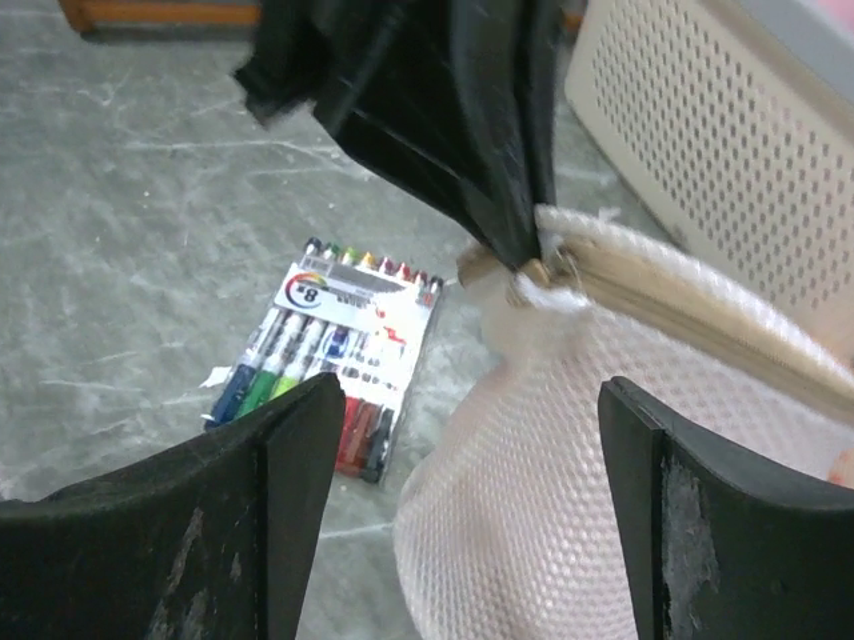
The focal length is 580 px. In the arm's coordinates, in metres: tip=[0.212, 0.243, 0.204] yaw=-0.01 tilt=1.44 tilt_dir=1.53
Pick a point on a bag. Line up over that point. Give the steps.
Bag: pixel (621, 310)
Going straight down, the gripper lands at: (414, 511)
Error right in the image ≈ 0.043 m
Error up in the image ≈ 0.025 m
Image right, in the arm's axes = (cos(yaw), sin(yaw)) = (cos(-0.01), sin(-0.01)) = (1.000, -0.010)
Image up, in the arm's axes = (-sin(yaw), cos(yaw)) = (0.010, 1.000)
Move = error right * image right + error up * image up = 0.043 * (1.000, -0.010) + 0.025 * (0.010, 1.000) = (0.043, 0.025) m
Target = tip + move = (0.212, 0.243) + (0.043, 0.025) = (0.255, 0.268) m
Length of the move = sqrt(0.043^2 + 0.025^2) = 0.050 m
Lined up before the move (within 0.02 m)? 0.050 >= 0.02, so no
